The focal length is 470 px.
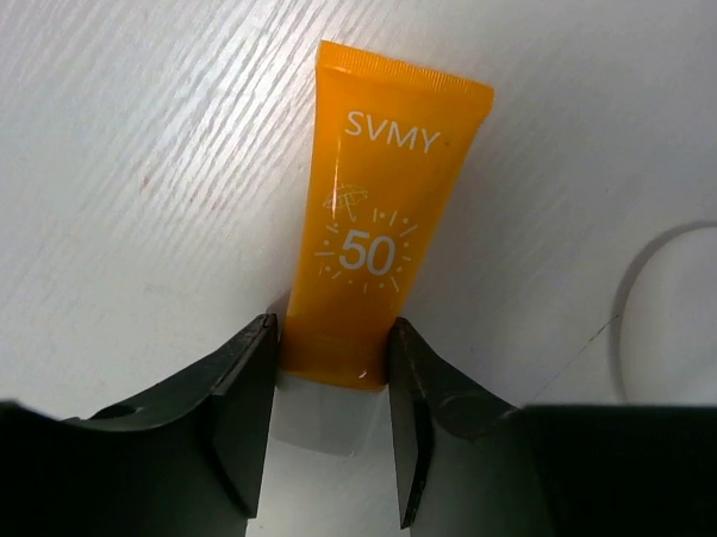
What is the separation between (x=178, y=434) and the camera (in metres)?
0.07

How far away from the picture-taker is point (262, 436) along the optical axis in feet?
0.41

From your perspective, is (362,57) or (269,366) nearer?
(362,57)

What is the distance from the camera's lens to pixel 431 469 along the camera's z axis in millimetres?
73

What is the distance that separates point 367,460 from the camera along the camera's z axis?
165 millimetres

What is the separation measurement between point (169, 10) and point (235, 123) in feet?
0.11

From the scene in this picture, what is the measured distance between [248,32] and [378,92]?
0.135 feet

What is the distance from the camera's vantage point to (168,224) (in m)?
0.14

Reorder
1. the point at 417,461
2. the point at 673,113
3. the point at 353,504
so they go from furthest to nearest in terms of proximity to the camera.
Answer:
the point at 353,504, the point at 673,113, the point at 417,461

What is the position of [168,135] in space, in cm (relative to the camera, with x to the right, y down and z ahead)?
(-5.4, -3.8, 13.1)

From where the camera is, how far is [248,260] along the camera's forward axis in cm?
14.2

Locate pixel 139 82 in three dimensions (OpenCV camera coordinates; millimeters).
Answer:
(-60, -51, 126)

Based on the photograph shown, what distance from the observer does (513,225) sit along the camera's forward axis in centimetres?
14.0

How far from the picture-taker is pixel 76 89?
127 millimetres

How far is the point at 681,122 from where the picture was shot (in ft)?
0.43

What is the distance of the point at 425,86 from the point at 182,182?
73mm

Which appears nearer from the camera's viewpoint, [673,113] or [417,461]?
[417,461]

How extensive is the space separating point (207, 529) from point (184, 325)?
0.08 metres

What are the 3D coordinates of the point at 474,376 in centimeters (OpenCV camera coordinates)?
(3.9, 3.6, 15.5)

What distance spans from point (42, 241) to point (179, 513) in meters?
0.11

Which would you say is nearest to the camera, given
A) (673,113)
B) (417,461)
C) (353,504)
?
(417,461)

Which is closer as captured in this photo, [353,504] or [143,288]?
[143,288]

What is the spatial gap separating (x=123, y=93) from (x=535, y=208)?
4.79 inches
